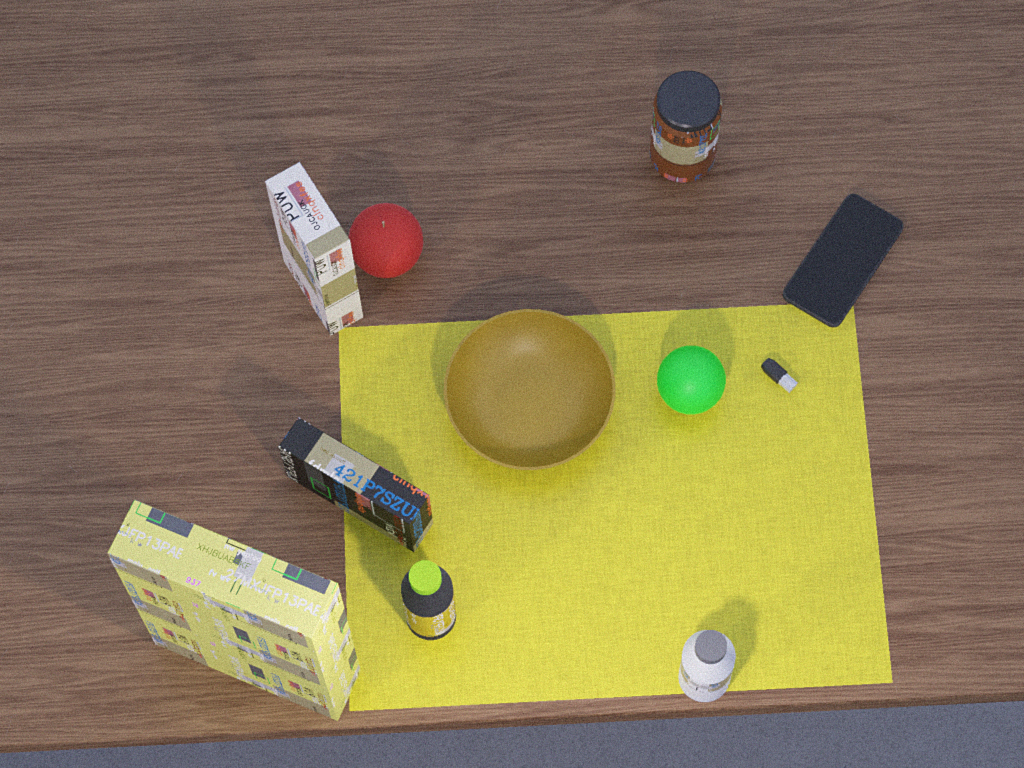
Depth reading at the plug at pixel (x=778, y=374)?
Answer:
8.8 feet
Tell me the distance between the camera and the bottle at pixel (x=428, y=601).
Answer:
8.2 feet
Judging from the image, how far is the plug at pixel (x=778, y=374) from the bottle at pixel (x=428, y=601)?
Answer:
1.5 feet
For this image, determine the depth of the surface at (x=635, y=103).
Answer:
9.2 feet
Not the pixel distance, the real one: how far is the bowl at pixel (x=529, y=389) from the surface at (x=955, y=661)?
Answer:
1.6 feet
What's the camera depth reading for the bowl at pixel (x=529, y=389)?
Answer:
8.8 feet
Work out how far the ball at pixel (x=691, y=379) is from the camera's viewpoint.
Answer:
8.6 feet
